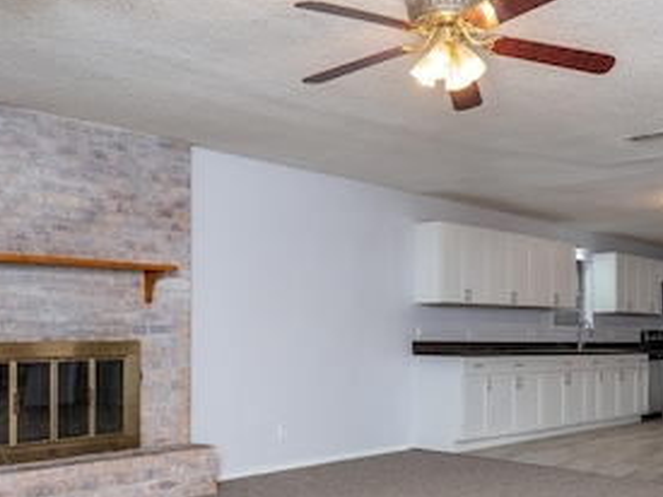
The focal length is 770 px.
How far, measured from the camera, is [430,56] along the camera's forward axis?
3.02 metres

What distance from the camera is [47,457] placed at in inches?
193

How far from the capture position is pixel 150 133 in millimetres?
5574

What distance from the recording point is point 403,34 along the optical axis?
11.6ft

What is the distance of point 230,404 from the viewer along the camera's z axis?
5.89 m

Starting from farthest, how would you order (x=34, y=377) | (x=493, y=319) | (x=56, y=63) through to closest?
(x=493, y=319) → (x=34, y=377) → (x=56, y=63)

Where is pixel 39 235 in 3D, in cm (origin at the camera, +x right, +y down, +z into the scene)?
(-177, -6, 511)

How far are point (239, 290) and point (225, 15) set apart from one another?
2.93 metres

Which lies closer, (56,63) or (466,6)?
(466,6)

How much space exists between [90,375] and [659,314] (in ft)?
27.1

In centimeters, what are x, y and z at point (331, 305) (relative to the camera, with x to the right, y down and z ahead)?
(2, 50, 663)

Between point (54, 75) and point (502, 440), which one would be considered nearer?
point (54, 75)

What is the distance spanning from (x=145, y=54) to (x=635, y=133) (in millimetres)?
3041

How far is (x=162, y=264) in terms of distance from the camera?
5.57 meters

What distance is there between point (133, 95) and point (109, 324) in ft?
5.13

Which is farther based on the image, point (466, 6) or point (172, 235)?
point (172, 235)

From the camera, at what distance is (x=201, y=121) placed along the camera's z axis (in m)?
5.17

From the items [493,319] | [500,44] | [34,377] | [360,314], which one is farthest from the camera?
[493,319]

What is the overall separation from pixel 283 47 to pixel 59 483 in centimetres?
281

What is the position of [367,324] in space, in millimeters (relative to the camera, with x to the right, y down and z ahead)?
(343, 693, 6906)

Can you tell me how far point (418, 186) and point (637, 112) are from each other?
285cm

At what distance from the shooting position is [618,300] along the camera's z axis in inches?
373

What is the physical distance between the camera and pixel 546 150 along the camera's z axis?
18.1ft
